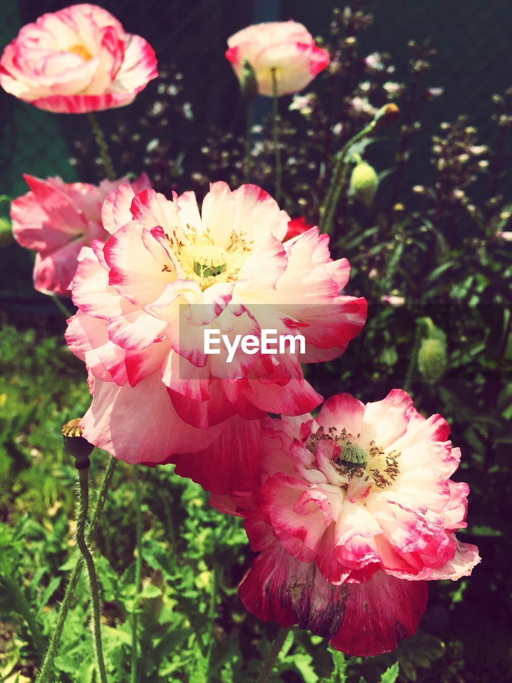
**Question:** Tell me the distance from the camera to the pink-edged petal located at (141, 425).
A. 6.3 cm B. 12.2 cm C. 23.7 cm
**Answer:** C. 23.7 cm

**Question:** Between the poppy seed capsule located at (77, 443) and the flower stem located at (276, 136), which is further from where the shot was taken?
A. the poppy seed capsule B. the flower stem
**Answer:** B. the flower stem

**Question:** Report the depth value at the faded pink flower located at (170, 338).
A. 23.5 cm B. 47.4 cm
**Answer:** A. 23.5 cm

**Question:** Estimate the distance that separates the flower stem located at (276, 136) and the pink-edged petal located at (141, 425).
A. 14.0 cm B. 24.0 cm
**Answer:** B. 24.0 cm

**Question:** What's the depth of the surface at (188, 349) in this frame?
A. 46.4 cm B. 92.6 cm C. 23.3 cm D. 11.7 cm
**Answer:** C. 23.3 cm

